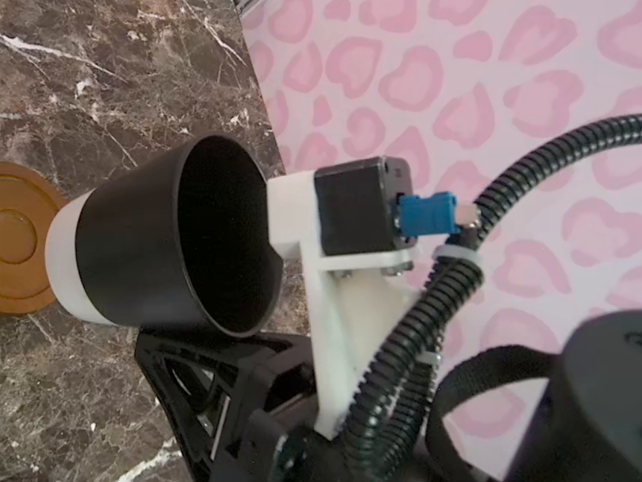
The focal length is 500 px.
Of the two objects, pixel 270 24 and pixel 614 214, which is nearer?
pixel 614 214

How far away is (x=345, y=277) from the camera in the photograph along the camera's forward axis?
20.0cm

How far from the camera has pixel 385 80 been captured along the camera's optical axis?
2.240 feet

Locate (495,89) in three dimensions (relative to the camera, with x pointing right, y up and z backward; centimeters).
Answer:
(17.4, 15.4, -63.0)

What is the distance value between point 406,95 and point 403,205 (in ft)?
1.662

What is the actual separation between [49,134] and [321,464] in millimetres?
331

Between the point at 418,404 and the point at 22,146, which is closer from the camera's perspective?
the point at 418,404

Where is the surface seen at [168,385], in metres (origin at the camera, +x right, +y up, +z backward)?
(-0.074, -0.067, -0.239)

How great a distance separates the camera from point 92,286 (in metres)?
0.228

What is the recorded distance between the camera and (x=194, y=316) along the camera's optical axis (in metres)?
0.210

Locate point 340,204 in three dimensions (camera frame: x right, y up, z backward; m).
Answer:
(0.005, 0.012, -0.191)

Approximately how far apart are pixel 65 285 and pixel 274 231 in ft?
0.404

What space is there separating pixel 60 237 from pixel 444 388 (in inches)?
7.30

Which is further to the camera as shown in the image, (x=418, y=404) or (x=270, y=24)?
(x=270, y=24)

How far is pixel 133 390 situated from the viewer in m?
0.383

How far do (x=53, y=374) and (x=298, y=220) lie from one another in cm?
24.2

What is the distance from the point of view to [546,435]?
13.9cm

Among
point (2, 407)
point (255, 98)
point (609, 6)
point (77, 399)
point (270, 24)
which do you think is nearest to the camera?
point (2, 407)

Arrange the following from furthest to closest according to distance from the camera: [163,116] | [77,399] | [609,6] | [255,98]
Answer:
1. [255,98]
2. [609,6]
3. [163,116]
4. [77,399]

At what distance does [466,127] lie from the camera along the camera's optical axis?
646 millimetres

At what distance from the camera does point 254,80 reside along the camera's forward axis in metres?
0.673

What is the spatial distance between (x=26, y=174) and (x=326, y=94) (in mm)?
465

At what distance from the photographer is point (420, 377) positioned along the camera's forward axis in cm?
19.8
